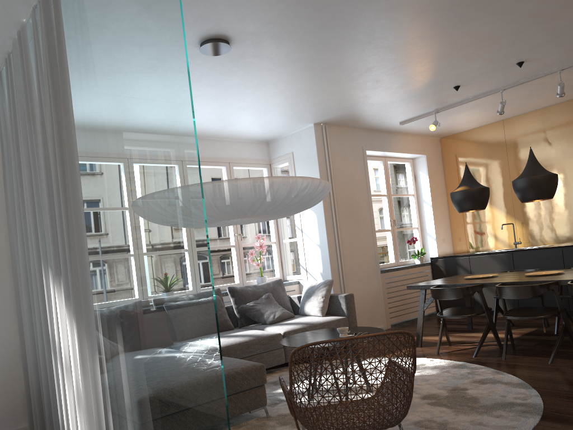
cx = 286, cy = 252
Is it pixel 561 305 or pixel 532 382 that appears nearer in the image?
pixel 532 382

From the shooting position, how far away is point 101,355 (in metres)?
2.79

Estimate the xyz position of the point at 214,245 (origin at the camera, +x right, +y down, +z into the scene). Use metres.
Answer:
(-8.00, -0.74, 54.60)

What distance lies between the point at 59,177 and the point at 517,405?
3.14 meters

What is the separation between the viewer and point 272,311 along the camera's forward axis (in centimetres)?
555

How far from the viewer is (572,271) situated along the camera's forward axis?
4900mm

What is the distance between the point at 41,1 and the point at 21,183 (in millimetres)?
1269

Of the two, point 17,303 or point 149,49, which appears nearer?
point 149,49

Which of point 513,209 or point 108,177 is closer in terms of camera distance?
point 108,177

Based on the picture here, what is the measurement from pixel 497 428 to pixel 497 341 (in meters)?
2.12

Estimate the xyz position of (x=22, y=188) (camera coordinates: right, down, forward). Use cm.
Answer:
(-186, -45, 347)

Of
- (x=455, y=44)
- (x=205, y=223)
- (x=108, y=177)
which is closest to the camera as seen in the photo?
(x=205, y=223)

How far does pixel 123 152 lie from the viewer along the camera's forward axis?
2.33 m

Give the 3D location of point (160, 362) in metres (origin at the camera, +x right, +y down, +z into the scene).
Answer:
(-0.56, 0.49, 2.21)

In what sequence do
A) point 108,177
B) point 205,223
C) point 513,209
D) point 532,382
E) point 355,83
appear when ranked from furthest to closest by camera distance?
point 513,209 > point 355,83 > point 532,382 > point 108,177 > point 205,223

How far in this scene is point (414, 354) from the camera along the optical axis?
101 inches

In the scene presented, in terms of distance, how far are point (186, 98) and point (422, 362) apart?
3624mm

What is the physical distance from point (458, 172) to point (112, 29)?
6621 millimetres

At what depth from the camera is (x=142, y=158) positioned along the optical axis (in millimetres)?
2183

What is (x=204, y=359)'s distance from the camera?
75.1 inches

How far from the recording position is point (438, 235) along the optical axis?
25.7ft

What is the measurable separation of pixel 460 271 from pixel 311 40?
4550mm

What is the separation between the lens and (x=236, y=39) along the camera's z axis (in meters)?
3.67
